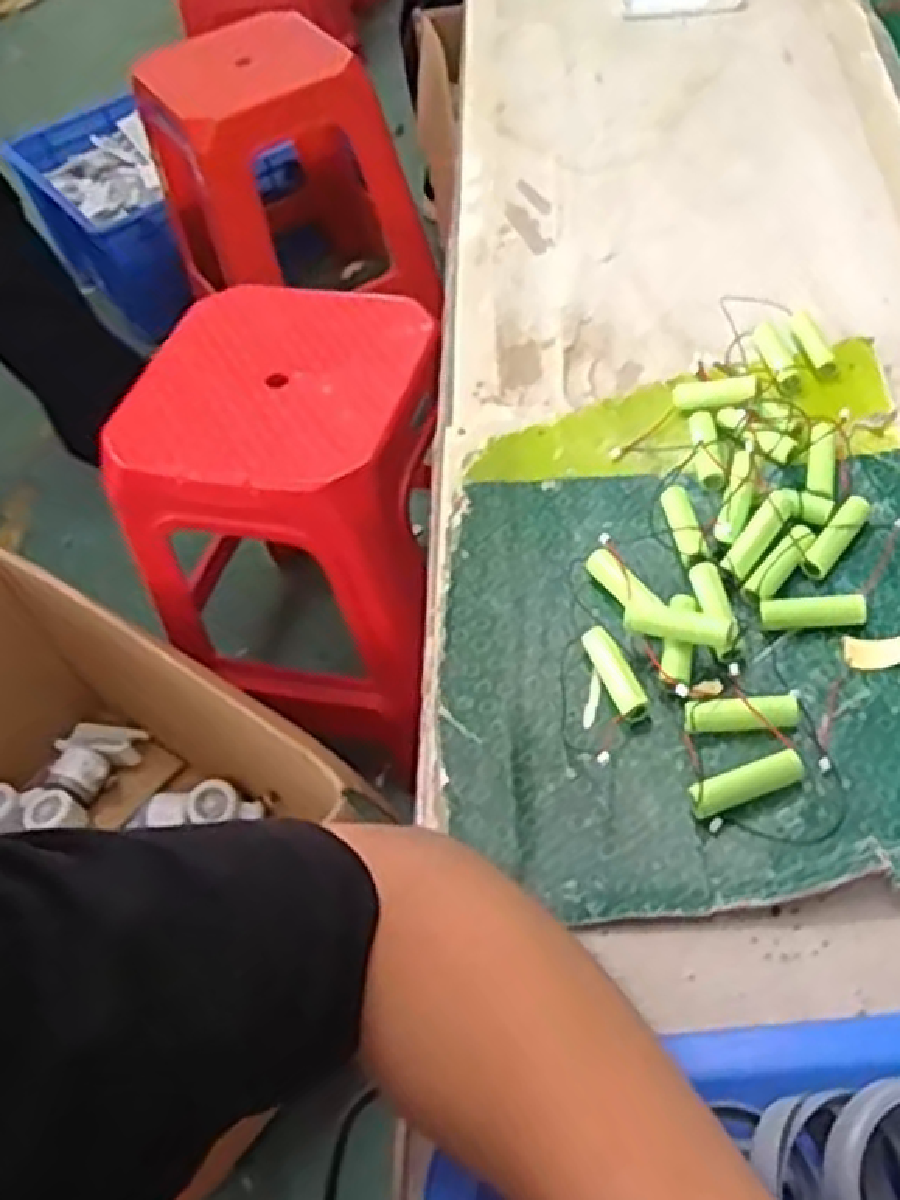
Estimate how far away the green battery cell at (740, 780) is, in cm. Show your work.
Edge pixels: (692, 806), (802, 760)
Real span: about 5.0 cm
Apparent span = sqrt((802 - 692)^2 + (806 - 760)^2) = 119 px
Focal length: about 1060 px
Depth = focal length * real span / apparent span = 1060 * 5.0 / 119 = 44.5 cm
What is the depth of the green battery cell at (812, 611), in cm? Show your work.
Edge pixels: (759, 615), (867, 610)
Real span: about 5.1 cm
Apparent span = sqrt((867 - 759)^2 + (615 - 610)^2) = 108 px
Depth = focal length * real span / apparent span = 1060 * 5.1 / 108 = 50.1 cm
